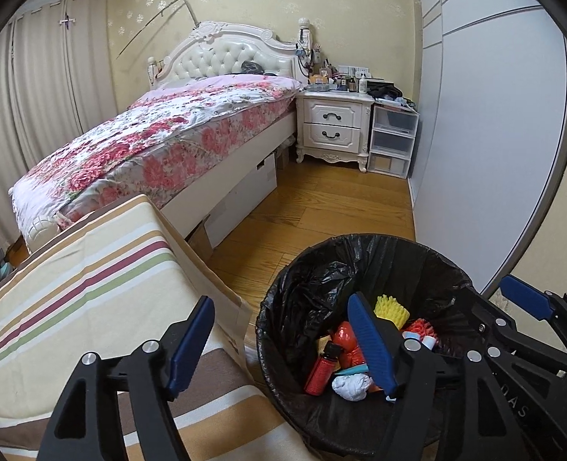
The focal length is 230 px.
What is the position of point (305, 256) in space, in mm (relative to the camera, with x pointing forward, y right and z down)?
(277, 26, 31)

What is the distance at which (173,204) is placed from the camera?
71.2 centimetres

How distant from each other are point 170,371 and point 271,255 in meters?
1.004

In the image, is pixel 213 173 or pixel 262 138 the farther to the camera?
pixel 262 138

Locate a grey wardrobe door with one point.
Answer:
[486, 136]

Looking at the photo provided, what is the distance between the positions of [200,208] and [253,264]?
344 mm

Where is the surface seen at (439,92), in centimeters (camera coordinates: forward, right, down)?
(80.3, 76.3, -68.9)

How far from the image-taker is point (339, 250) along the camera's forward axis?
29.6 centimetres

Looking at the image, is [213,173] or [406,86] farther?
[406,86]

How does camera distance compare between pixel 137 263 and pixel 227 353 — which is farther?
pixel 137 263

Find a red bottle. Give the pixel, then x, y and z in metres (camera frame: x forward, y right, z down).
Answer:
(321, 369), at (0.231, 0.044, 0.158)

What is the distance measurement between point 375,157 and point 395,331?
170.9 centimetres

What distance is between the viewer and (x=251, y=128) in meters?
1.061

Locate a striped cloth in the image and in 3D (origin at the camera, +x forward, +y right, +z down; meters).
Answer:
(87, 288), at (0.160, -0.190, 0.054)

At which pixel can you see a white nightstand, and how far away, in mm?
(333, 127), 1482 mm

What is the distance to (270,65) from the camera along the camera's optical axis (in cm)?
161.6

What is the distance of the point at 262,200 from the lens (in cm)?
138.0

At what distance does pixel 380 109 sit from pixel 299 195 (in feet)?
2.752

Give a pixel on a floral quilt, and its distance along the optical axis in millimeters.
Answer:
[171, 144], 635 millimeters

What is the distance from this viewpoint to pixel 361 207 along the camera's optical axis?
130.4cm

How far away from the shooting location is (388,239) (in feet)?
0.973

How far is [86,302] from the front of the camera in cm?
14.9
